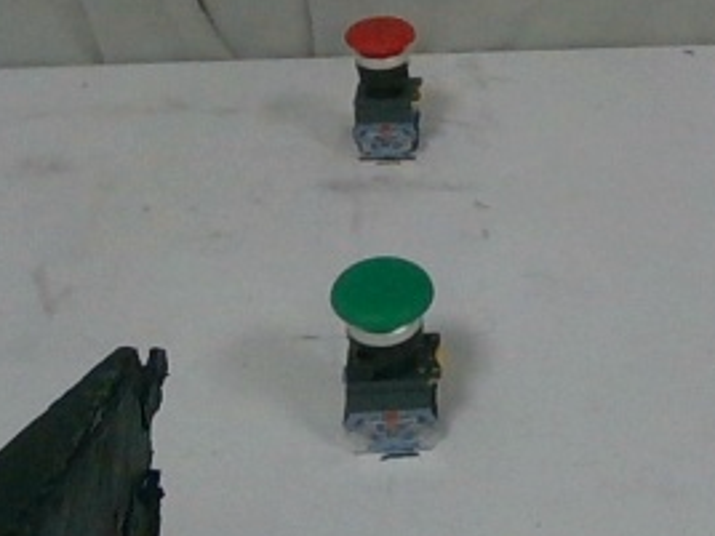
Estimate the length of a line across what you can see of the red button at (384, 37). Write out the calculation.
True size ≈ 3.7 cm
Endpoints: (345, 37), (414, 37)
Apparent size = 414 - 345 = 69 px
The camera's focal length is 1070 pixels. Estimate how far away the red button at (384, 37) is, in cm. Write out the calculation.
Distance = focal length * true size / apparent size = 1070 * 3.7 / 69 = 57.4 cm
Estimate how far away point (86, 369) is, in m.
0.468
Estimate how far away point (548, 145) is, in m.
0.610
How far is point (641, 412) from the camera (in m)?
0.439
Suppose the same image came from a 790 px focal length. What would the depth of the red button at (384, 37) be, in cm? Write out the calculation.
Distance = focal length * true size / apparent size = 790 * 3.7 / 69 = 42.4 cm
